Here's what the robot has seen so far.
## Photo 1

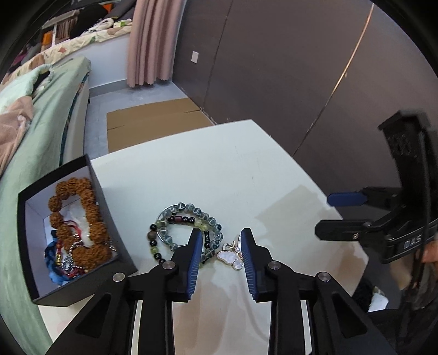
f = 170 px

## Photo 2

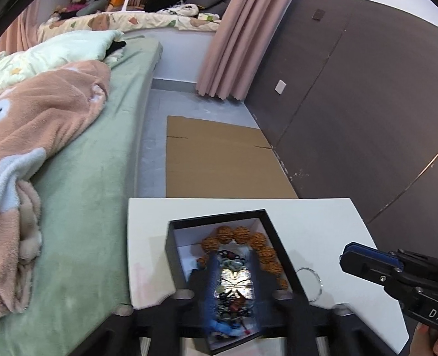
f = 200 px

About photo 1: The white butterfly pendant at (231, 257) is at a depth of seventeen centimetres.
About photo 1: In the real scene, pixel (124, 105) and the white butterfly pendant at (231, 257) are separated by one hundred thirty-four centimetres, point to point.
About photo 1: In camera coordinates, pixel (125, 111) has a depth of ninety-eight centimetres.
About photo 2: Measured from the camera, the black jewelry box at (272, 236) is nineteen centimetres away.
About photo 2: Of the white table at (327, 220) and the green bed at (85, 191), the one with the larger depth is the white table.
